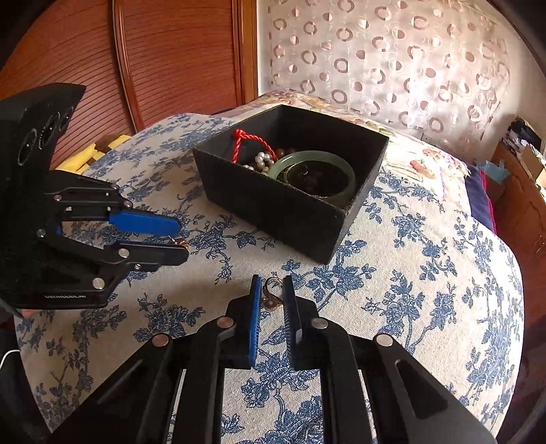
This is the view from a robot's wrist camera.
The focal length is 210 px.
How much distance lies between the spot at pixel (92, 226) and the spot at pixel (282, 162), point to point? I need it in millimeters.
223 millimeters

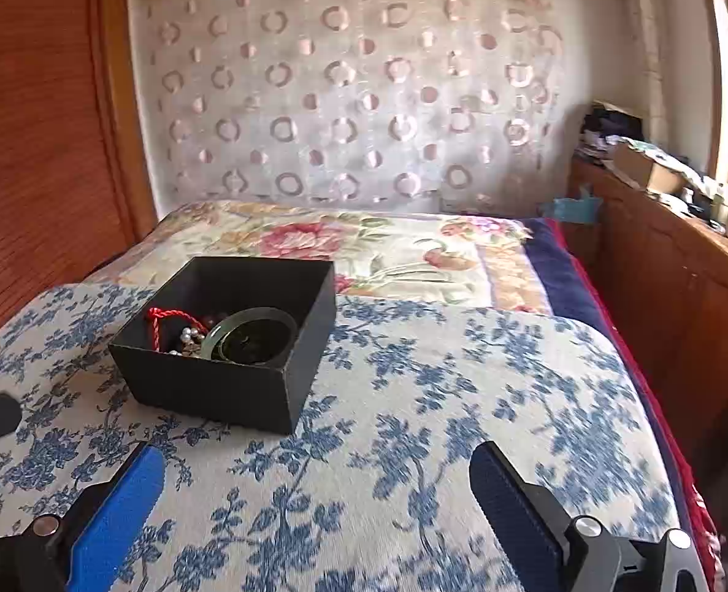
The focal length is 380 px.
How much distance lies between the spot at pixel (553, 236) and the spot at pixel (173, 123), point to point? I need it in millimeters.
2073 millimeters

